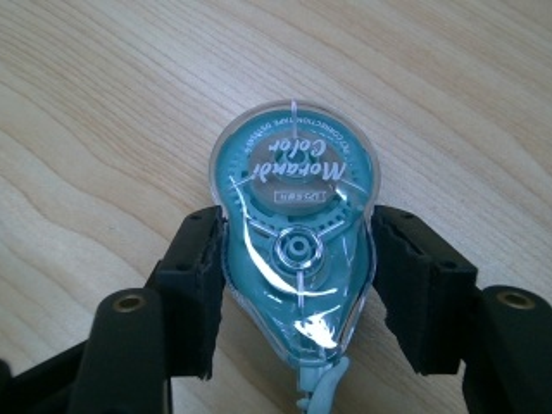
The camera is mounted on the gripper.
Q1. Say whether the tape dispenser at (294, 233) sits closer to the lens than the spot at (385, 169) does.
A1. Yes.

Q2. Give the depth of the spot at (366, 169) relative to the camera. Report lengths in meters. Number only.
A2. 0.097

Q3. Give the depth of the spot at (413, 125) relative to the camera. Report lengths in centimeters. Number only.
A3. 14.1

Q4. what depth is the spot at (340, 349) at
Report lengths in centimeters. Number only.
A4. 8.3

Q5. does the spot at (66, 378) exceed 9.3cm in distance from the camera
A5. No.

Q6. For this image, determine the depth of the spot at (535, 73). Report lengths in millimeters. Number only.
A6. 148

